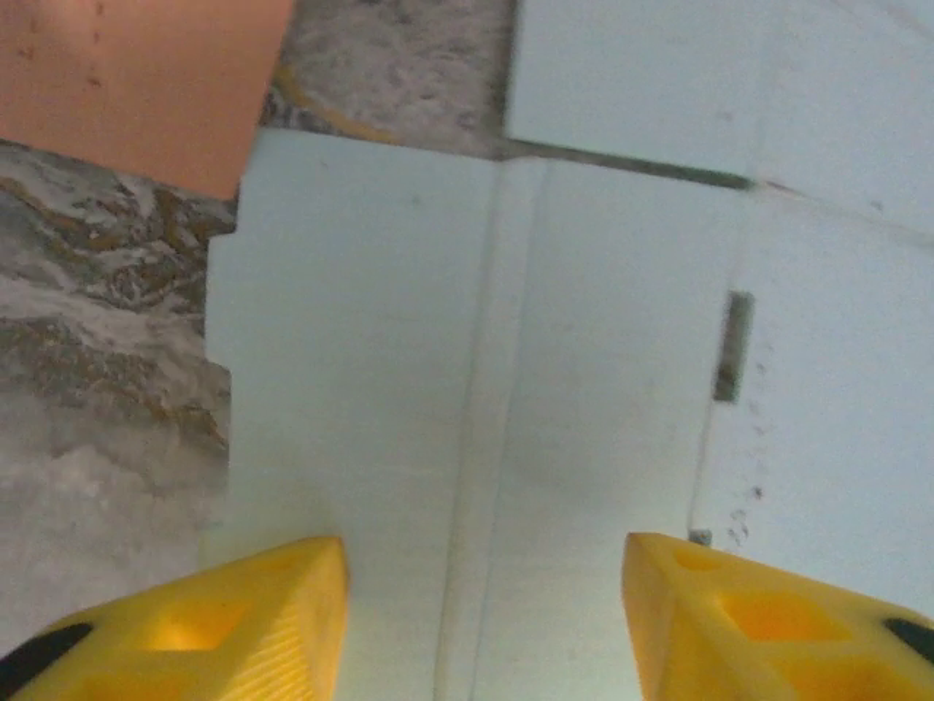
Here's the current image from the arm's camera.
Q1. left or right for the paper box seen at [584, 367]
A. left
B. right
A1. B

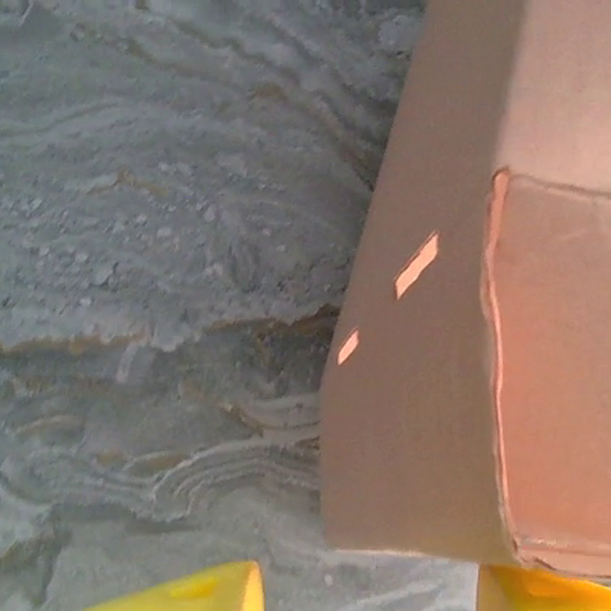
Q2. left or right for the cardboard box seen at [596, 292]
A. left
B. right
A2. B

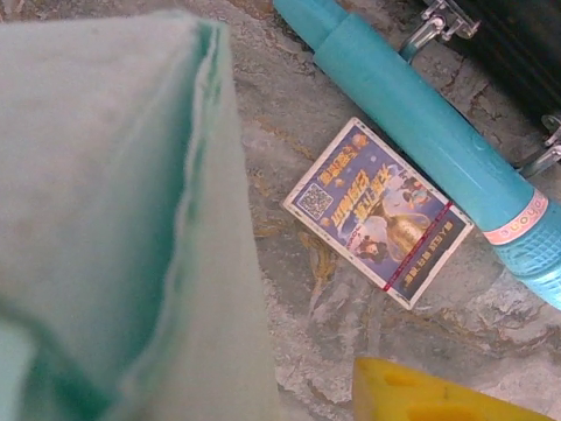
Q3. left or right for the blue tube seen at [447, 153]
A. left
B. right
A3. B

